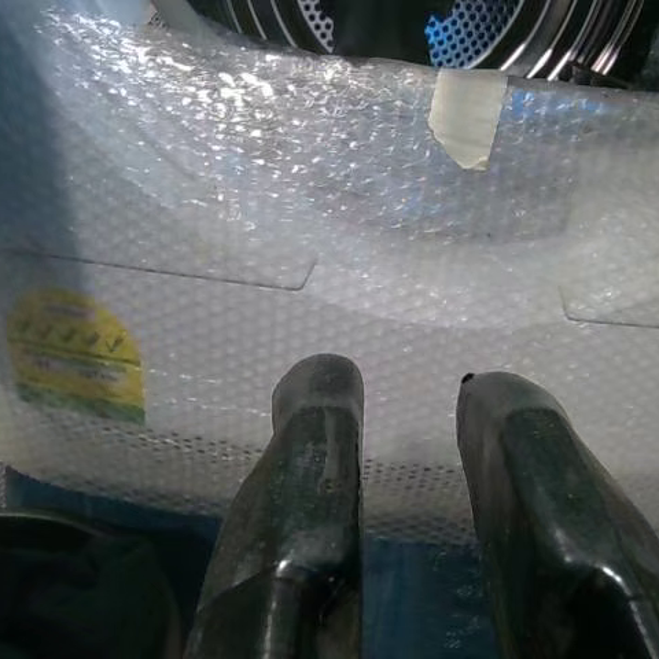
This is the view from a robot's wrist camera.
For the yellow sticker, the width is 78 millimeters.
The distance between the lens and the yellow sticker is 316 millimeters.
